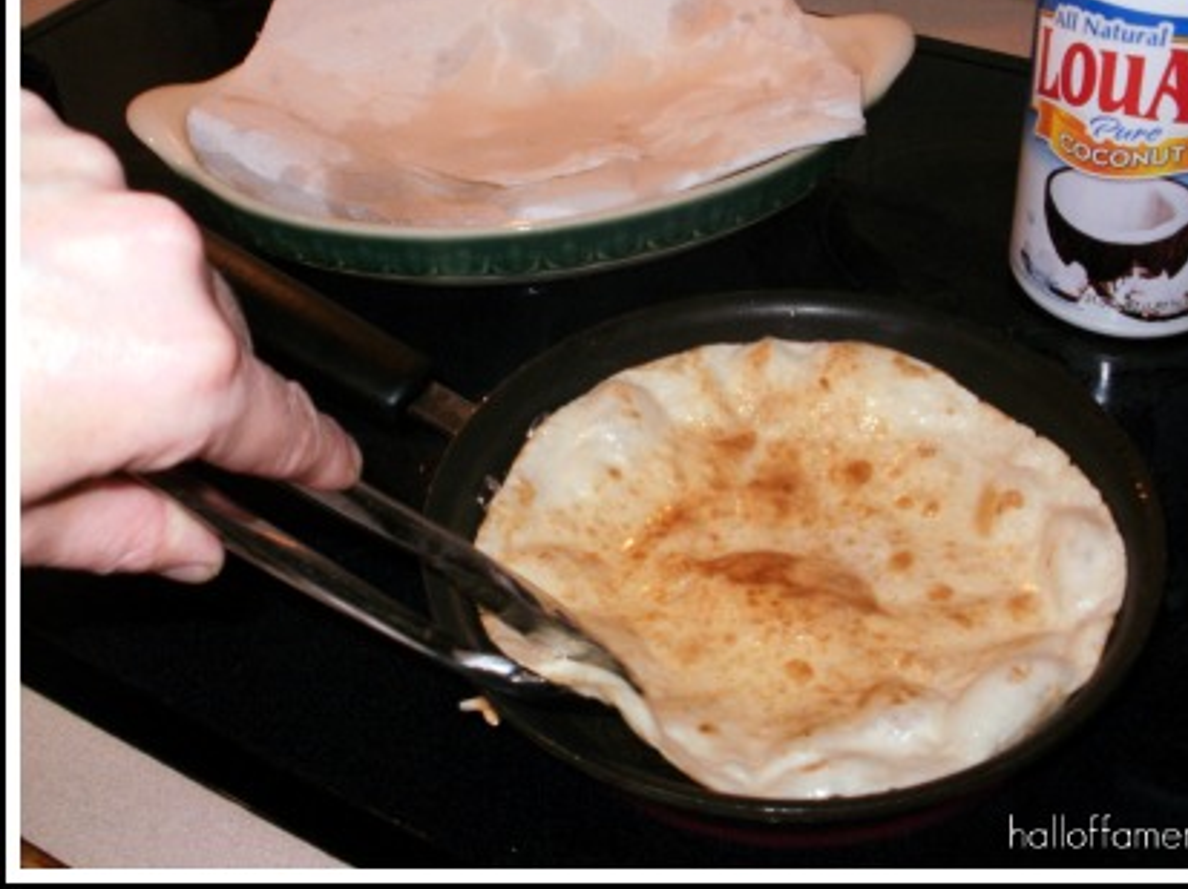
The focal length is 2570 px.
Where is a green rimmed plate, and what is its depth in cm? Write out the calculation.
Pixel: (524, 240)
Opposite edges: (214, 222), (835, 159)
Size in pixels = sqrt((835 - 214)^2 + (222 - 159)^2) = 624 px
Actual size ≈ 21.6 cm
Depth = focal length * actual size / size in pixels = 2570 * 21.6 / 624 = 89.0 cm
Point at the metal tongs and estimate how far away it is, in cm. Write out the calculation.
Pixel: (389, 608)
Opposite edges: (148, 476), (631, 677)
Size in pixels = sqrt((631 - 148)^2 + (677 - 476)^2) = 523 px
Actual size ≈ 14.3 cm
Depth = focal length * actual size / size in pixels = 2570 * 14.3 / 523 = 70.3 cm
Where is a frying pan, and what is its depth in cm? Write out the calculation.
Pixel: (660, 338)
Opposite edges: (254, 329), (1160, 588)
Size in pixels = sqrt((1160 - 254)^2 + (588 - 329)^2) = 942 px
Actual size ≈ 29.6 cm
Depth = focal length * actual size / size in pixels = 2570 * 29.6 / 942 = 80.8 cm
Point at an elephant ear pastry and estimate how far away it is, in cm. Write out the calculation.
Pixel: (812, 565)
Opposite edges: (490, 507), (1111, 617)
Size in pixels = sqrt((1111 - 490)^2 + (617 - 507)^2) = 631 px
Actual size ≈ 19.0 cm
Depth = focal length * actual size / size in pixels = 2570 * 19.0 / 631 = 77.4 cm
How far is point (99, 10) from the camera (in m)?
1.107
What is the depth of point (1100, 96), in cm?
82.0
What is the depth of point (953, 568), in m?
0.773
